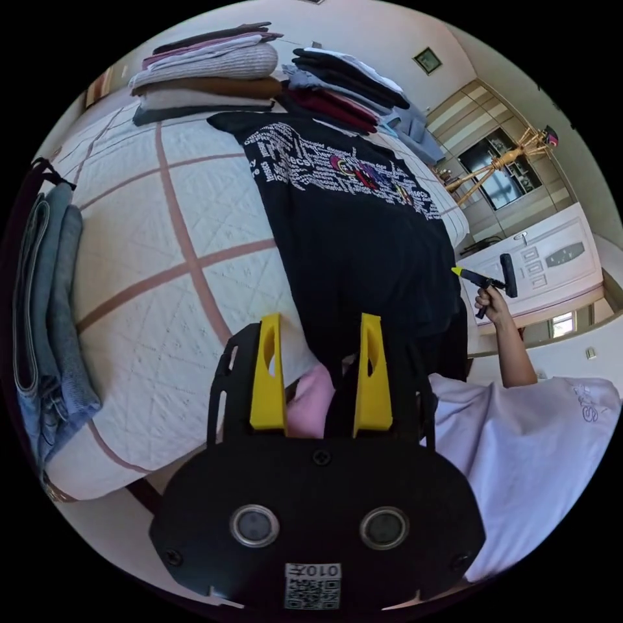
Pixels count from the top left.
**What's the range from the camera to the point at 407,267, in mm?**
331 mm

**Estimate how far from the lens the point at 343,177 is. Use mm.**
306 mm

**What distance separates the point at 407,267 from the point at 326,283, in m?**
0.205 m

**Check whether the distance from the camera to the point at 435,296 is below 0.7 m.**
yes

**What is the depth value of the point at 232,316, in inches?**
7.2 in

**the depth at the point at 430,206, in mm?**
482 mm

